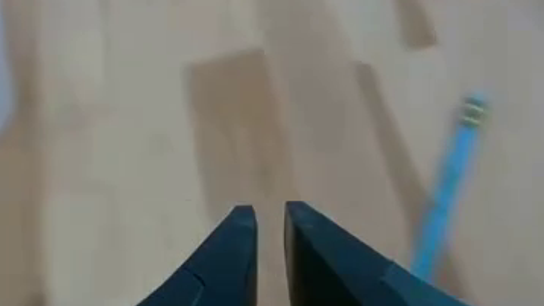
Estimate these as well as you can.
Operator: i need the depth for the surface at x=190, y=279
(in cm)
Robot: 7.0 centimeters
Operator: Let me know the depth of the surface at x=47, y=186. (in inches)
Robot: 10.2 inches
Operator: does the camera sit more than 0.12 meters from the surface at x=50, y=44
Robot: yep
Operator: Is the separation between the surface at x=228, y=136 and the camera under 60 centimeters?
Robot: yep
